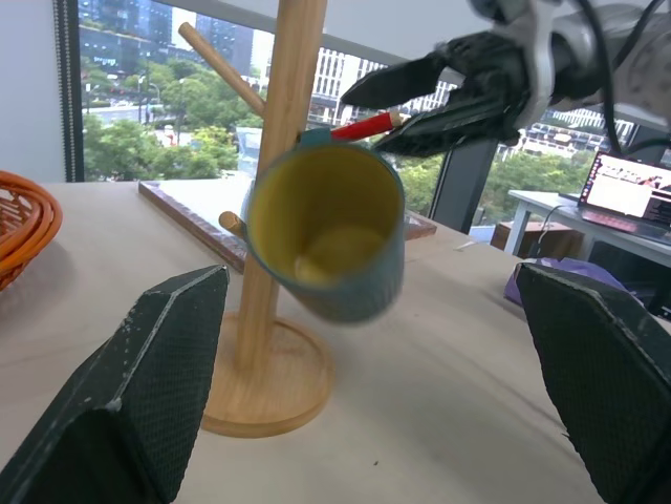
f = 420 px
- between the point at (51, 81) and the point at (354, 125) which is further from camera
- The point at (51, 81)
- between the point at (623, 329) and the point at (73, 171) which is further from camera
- The point at (73, 171)
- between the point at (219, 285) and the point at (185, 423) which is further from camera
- The point at (219, 285)
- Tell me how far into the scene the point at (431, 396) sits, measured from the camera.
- 31.0 cm
